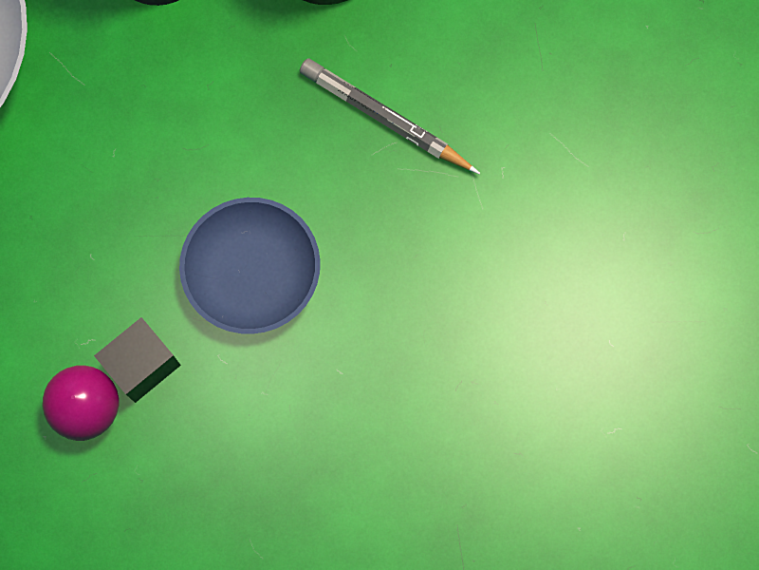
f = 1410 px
What's the distance to the block at (138, 360) from the camera position? Use centimetres. Digits only.
79.6
What's the distance to the ball at (80, 403) from the camera position? Use centimetres. Digits only.
78.1
What's the distance to the pencil at (382, 113) from the camera position? Use centimetres. Digits only.
85.5
What's the distance to the bowl at (249, 265) from the camera position? Use centimetres. Digits only.
83.9
What's the distance to the spot at pixel (472, 277) from the camera position? Use centimetres. Digits only.
84.2
